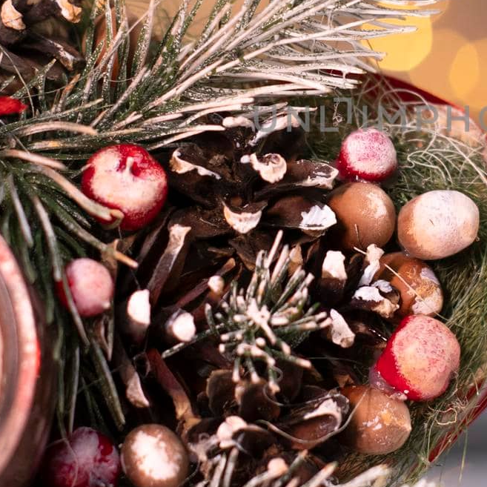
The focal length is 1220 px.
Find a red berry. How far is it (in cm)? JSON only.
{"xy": [419, 358], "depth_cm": 19.9}
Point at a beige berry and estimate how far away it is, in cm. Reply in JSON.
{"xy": [437, 224], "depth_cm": 20.7}
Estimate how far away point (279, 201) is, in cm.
20.0
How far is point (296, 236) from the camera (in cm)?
20.1
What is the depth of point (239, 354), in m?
0.186
